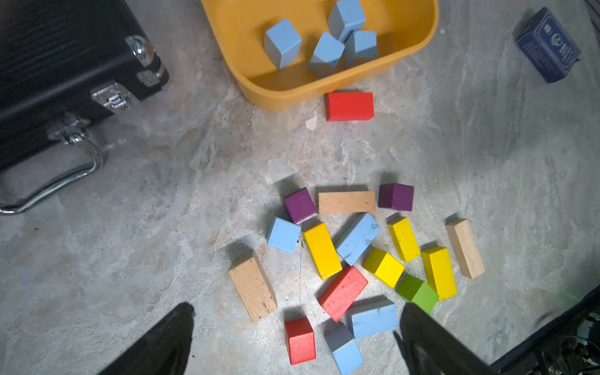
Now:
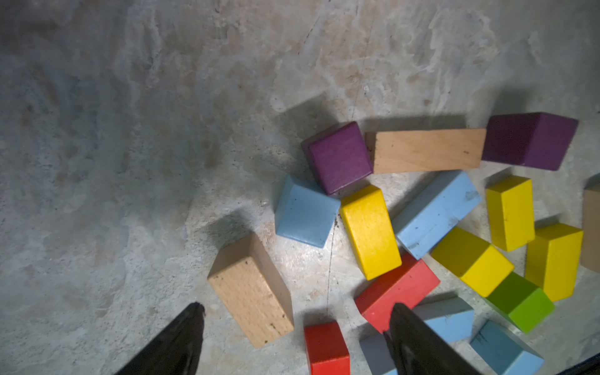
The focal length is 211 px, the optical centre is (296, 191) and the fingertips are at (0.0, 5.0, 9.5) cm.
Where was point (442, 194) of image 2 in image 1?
[358, 225]
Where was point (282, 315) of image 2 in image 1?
[270, 297]
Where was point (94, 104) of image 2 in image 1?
[177, 180]
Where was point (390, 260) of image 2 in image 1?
[335, 266]
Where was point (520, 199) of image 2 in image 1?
[404, 228]
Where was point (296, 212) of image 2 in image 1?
[277, 232]
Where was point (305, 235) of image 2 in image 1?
[283, 244]
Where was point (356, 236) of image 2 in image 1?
[312, 249]
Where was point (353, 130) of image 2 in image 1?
[305, 191]
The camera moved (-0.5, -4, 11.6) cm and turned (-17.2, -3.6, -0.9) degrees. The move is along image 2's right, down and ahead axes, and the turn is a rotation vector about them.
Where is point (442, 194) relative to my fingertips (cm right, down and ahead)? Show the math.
In image 1: (358, 225)
Lens distortion: small
Without the rotation = (358, 225) rotated by (17.2, 3.6, 0.9) degrees = (372, 162)
Shift in x = 372 − 442 = -70 px
Pixels from centre = 372 − 296 = 76 px
Depth = (focal length × move right − pixels from centre × move ahead) ÷ shift = (211 × (-0.5) − 76 × 11.6) ÷ (-70) = (-105.5 − 881.6) ÷ (-70) = -987.1 ÷ (-70) = 14.1 cm
Right of the camera = (x − centre x) × depth ÷ focal length = (442 − 296) × 14.1 ÷ 211 = 9.8 cm
Down from the camera = (y − centre y) × depth ÷ focal length = (194 − 191) × 14.1 ÷ 211 = 0.2 cm
Offset = (right, down, depth) − fingertips = (9.8, 0.2, 14.1) − (0.0, 5.0, 9.5) = (9.8, -4.8, 4.6) cm
Would the fingertips close on that exact spot? no
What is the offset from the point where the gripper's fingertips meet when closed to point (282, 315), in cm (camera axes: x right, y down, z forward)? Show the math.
In image 1: (270, 297)
Lens distortion: small
Without the rotation = (270, 297) rotated by (17.2, 3.6, 0.9) degrees = (284, 226)
Shift in y = 226 − 315 = -89 px
Pixels from centre = 226 − 191 = 35 px
Depth = (focal length × move down − pixels from centre × move ahead) ÷ shift = (211 × (-4) − 35 × 11.6) ÷ (-89) = (-844 − 406) ÷ (-89) = -1250 ÷ (-89) = 14.0 cm
Right of the camera ≈ -0.9 cm
Down from the camera ≈ 7.7 cm
Offset = (right, down, depth) − fingertips = (-0.9, 7.7, 14.0) − (0.0, 5.0, 9.5) = (-0.9, 2.7, 4.5) cm
Would the fingertips close on that exact spot? no
